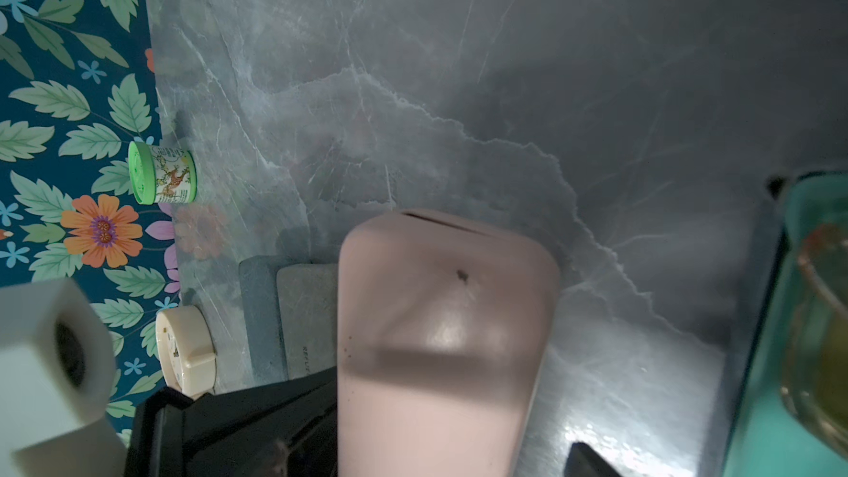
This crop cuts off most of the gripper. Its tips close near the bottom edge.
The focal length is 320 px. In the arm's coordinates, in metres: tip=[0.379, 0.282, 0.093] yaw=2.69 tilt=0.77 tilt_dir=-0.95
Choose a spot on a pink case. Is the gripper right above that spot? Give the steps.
Pink case: at (449, 286)
Where the gripper would land: (426, 453)
Gap right in the image ≈ 0.011 m
Gap up in the image ≈ 0.050 m
Image right, in the arm's axes = (cos(yaw), sin(yaw)) = (cos(2.69), sin(2.69)) = (-0.900, 0.436)
Image up, in the arm's axes = (-sin(yaw), cos(yaw)) = (-0.436, -0.900)
Move = gap right · image right + gap up · image up = 0.011 · (-0.900, 0.436) + 0.050 · (-0.436, -0.900) = (-0.032, -0.040) m
Target = tip + move = (0.379, 0.282) + (-0.032, -0.040) = (0.347, 0.242) m
Length of the move = √((-0.032)² + (-0.040)²) = 0.051 m
Lined up (within 0.02 m)? 0.051 ≥ 0.02, so no
